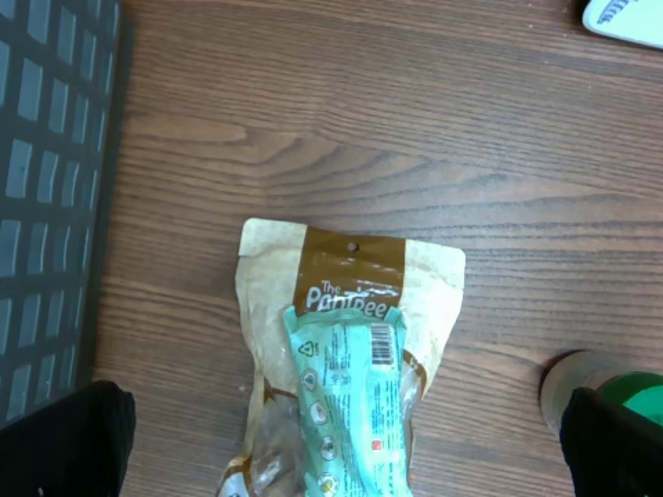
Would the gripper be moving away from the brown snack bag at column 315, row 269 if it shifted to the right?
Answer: Yes.
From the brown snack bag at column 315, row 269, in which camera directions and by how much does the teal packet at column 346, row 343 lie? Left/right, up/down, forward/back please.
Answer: Right 0.020 metres, down 0.042 metres, back 0.026 metres.
